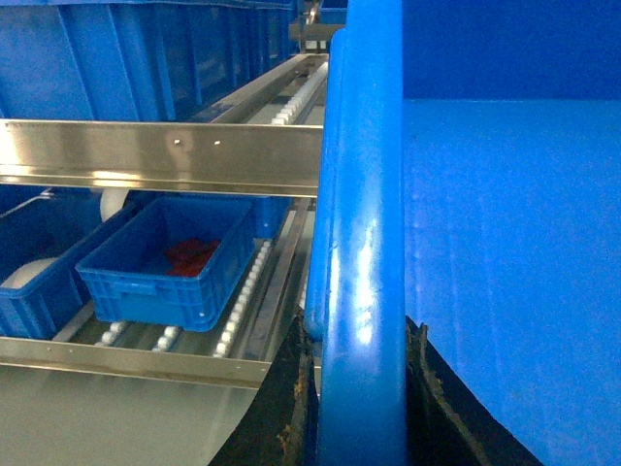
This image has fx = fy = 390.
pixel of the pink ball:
not in view
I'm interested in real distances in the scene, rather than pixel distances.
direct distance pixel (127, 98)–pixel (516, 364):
0.537 m
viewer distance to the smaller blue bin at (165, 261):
1.221 m
